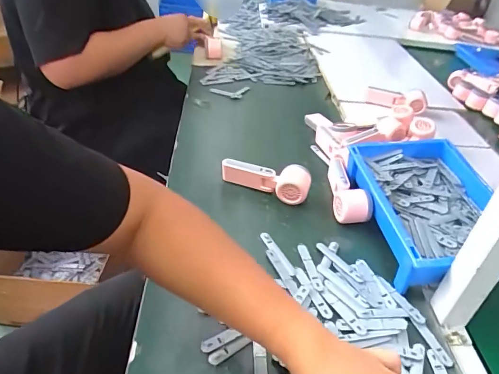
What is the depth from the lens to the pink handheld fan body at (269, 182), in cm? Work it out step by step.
Opposite edges: (222, 178), (310, 185)
Physical size across the view ≈ 16.8 cm
Size in pixels = √((310 - 222)² + (185 - 178)²) = 88 px
Focal length ≈ 380 px
Distance = focal length × physical size / size in pixels = 380 × 16.8 / 88 = 72.5 cm
